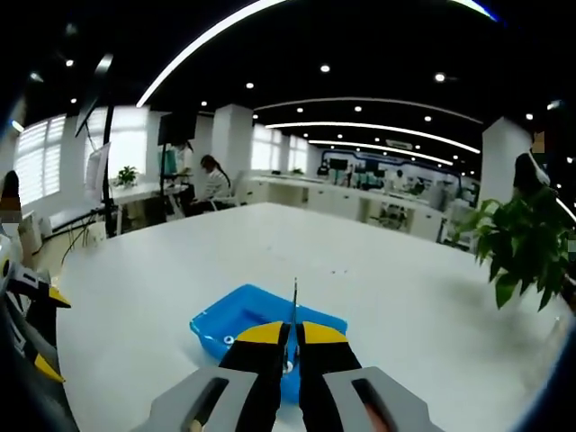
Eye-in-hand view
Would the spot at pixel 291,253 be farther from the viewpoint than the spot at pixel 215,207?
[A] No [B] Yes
[A]
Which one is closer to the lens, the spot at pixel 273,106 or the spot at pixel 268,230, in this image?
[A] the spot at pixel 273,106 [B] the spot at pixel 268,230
[B]
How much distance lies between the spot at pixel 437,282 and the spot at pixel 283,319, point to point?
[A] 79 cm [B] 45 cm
[B]
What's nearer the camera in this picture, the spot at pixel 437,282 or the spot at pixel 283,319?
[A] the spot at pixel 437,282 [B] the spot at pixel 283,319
[B]
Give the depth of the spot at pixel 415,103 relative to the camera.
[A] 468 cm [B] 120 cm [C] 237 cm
[C]
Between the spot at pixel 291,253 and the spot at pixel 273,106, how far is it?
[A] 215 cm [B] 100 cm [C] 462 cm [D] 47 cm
[C]
